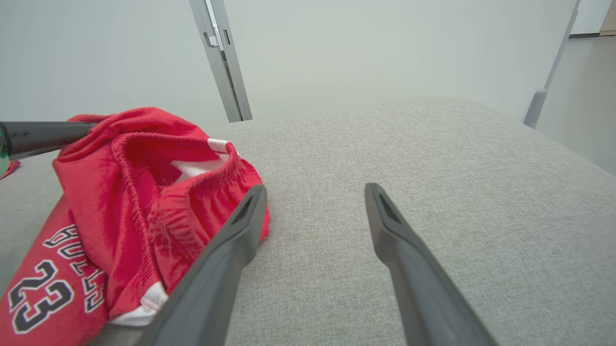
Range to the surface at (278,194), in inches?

Depth: 10.5 inches.

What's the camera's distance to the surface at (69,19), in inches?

Somewhere near 23.1 inches.

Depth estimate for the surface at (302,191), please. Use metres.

0.270 metres from the camera.

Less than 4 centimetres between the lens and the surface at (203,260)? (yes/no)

No

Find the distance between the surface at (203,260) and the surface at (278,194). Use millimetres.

Looks like 196 millimetres.

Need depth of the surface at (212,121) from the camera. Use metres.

0.774 metres, roughly.

